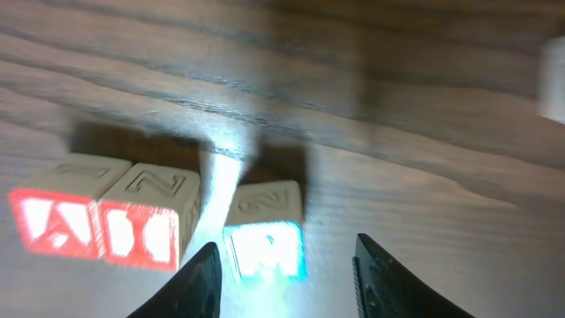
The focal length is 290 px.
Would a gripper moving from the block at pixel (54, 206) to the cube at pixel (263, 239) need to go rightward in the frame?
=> yes
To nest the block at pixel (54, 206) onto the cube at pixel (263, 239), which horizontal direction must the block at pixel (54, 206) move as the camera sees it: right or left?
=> right
